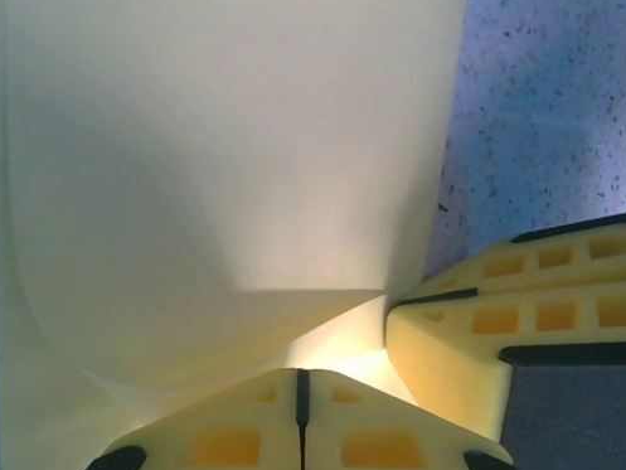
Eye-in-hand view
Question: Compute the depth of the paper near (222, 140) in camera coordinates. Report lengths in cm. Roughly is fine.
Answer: 9 cm

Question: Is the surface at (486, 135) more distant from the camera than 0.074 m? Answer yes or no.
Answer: yes

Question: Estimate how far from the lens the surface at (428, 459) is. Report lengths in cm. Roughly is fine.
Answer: 6 cm

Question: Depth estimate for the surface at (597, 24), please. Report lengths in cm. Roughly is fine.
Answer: 15 cm

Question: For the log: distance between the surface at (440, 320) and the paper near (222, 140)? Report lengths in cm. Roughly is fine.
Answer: 6 cm

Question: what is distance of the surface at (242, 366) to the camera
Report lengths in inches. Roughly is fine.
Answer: 4 in

